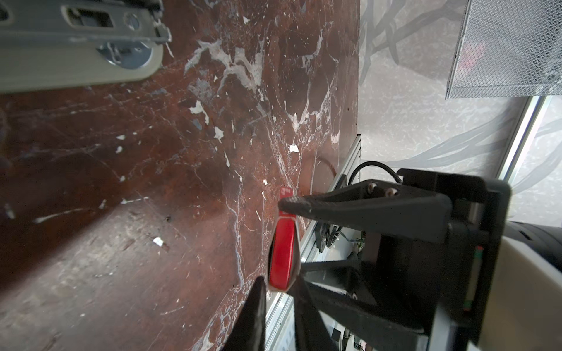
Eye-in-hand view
(1) depth from camera for pixel (73, 267)
Report lengths in m. Digits only.
Solution: 0.094
(2) I'd like to know the distance between pixel (373, 208) and pixel (104, 84). Report lengths in m. Digits only.
Solution: 0.142
(3) Which object, pixel (373, 208) or pixel (276, 338), has more distance to the camera?
Solution: pixel (276, 338)
